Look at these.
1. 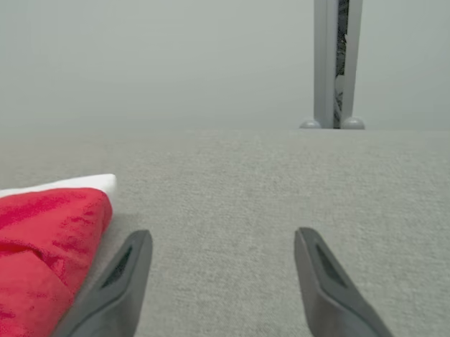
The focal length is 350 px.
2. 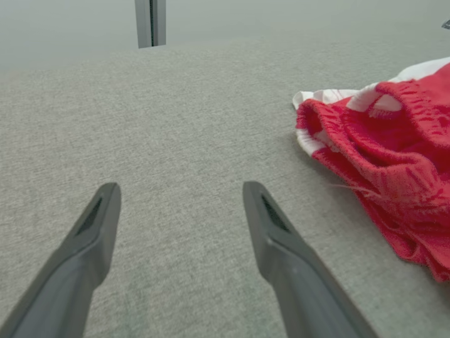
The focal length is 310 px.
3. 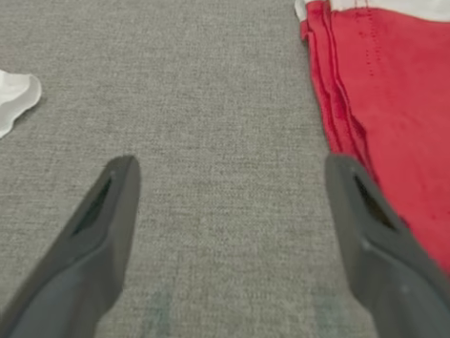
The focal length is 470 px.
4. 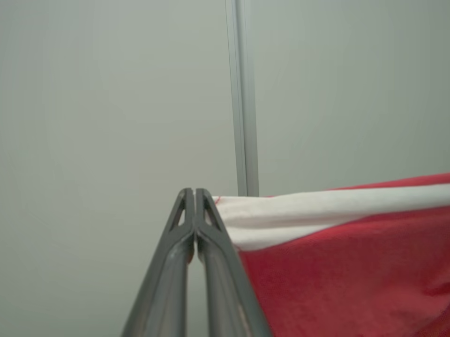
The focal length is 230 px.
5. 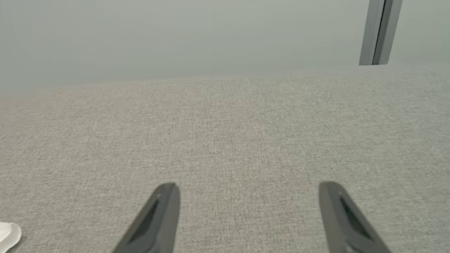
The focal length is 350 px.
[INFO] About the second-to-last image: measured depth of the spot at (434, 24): 75.5 centimeters.
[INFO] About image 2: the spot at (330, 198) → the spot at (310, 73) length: 16.3 centimeters.
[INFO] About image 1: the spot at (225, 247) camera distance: 21.4 centimeters.
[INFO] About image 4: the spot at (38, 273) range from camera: 45.7 centimeters.
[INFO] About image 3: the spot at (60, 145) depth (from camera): 17.8 centimeters.
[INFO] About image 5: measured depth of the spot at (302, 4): 63.8 centimeters.
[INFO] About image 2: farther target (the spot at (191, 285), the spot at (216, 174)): The spot at (216, 174).
